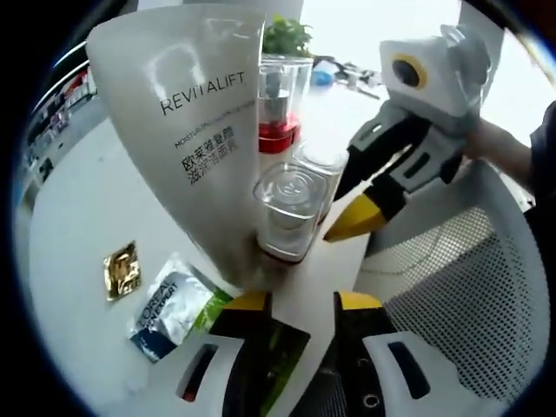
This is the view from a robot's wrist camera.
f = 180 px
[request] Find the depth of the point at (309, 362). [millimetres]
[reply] 119 mm
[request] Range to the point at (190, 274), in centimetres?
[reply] 15.3 cm
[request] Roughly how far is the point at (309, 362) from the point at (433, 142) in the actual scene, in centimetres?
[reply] 19.8 cm
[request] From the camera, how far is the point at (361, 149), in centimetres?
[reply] 13.5 cm
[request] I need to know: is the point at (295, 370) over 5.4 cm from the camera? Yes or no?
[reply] yes
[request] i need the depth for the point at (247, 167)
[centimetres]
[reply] 6.7 cm
